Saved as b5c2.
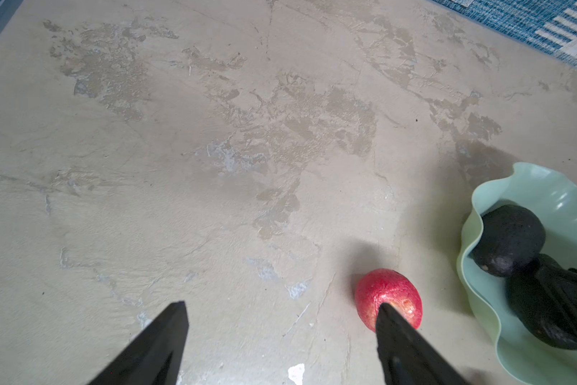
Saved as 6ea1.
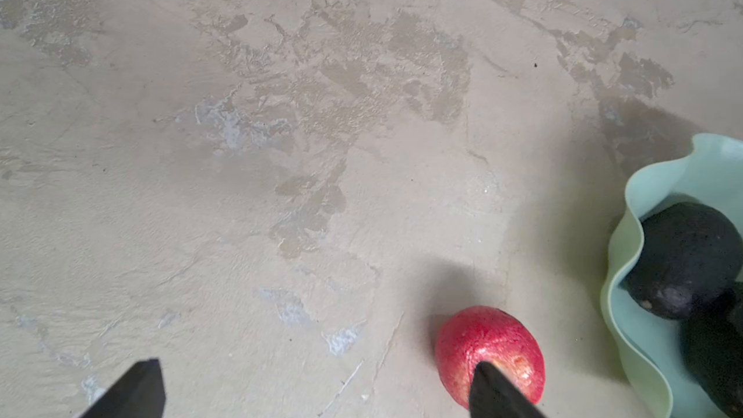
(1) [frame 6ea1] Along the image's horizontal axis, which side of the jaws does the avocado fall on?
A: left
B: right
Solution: B
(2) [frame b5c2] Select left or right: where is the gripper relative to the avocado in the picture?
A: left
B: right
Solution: A
